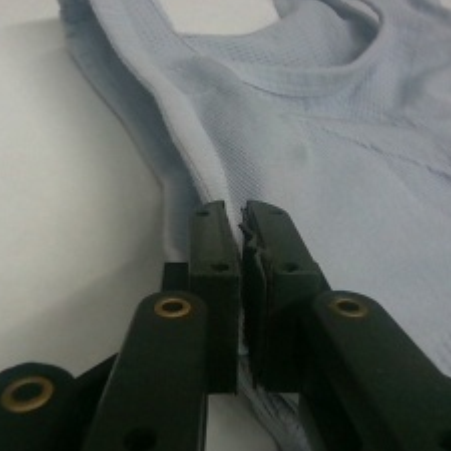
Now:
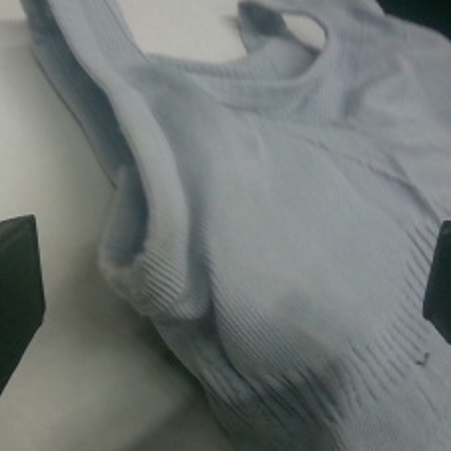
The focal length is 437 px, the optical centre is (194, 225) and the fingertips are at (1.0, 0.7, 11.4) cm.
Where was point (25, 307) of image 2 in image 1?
[161, 250]
